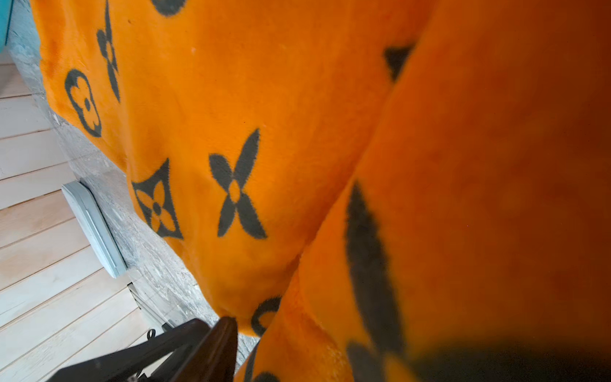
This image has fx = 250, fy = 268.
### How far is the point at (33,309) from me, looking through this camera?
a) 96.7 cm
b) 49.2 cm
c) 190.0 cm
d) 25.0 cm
b)

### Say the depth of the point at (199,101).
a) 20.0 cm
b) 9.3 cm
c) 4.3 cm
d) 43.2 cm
b)

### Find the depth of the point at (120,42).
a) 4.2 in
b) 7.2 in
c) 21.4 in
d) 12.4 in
a)

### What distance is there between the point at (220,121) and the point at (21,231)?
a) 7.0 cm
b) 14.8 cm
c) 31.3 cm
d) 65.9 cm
d)

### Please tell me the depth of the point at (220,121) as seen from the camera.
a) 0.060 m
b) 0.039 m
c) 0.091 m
c)

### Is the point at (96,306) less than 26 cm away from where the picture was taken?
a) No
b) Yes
a)

